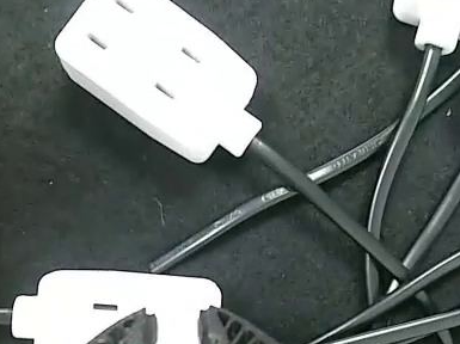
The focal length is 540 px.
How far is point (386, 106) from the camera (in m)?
0.171
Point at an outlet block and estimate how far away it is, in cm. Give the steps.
Position in the image: (158, 81)
Edges: (78, 8), (252, 137)
Size in the image = √((252 - 78)² + (137 - 8)²) = 217 px
Real size ≈ 5.7 cm
Depth = focal length · real size / size in the image = 540 · 5.7 / 217 = 14.2 cm
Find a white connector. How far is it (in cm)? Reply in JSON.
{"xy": [116, 308], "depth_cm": 14.6}
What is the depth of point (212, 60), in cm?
14.6
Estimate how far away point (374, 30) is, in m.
0.170
